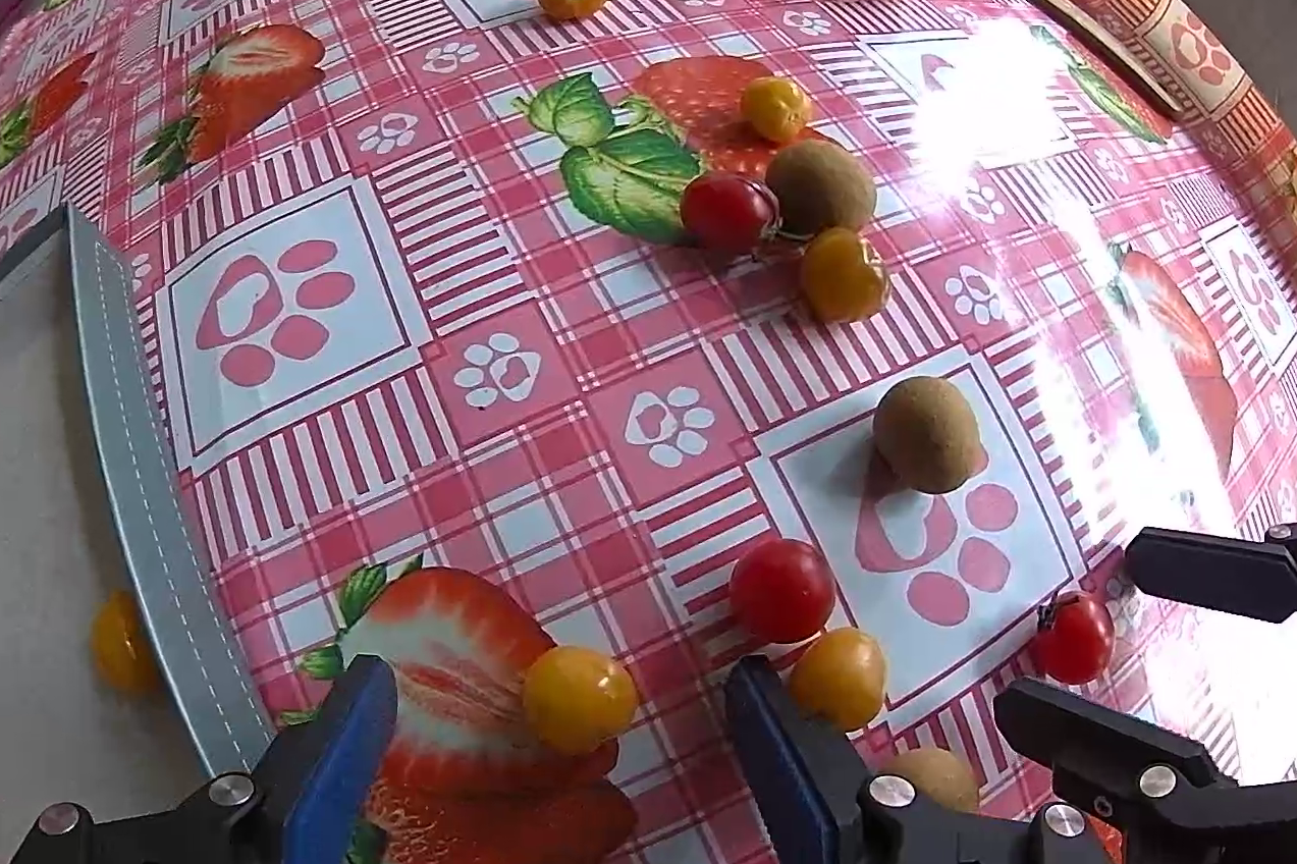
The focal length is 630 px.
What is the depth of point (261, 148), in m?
0.165
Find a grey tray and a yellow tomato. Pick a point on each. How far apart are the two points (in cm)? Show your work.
Grey tray: pixel (143, 460), depth: about 11.8 cm
Yellow tomato: pixel (581, 697), depth: about 10.8 cm
Difference in the image plane: about 10.6 cm
Depth difference = 11.8 - 10.8 = 1.0 cm
Total distance = sqrt(difference in the image plane^2 + depth difference^2) = sqrt(10.6^2 + 1.0^2) = 10.6 cm
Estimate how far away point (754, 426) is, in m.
0.132
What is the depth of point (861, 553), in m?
0.124
